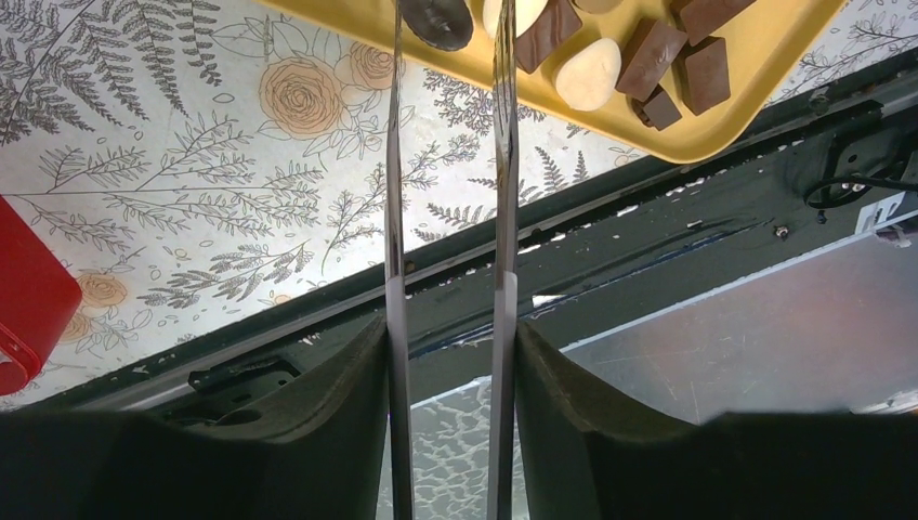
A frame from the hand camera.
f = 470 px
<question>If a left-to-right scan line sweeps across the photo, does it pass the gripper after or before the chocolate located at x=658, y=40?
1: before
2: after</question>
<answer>1</answer>
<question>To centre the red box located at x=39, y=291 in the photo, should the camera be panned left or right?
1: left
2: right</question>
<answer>1</answer>
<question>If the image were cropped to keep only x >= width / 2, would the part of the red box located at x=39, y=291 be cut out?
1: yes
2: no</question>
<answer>1</answer>
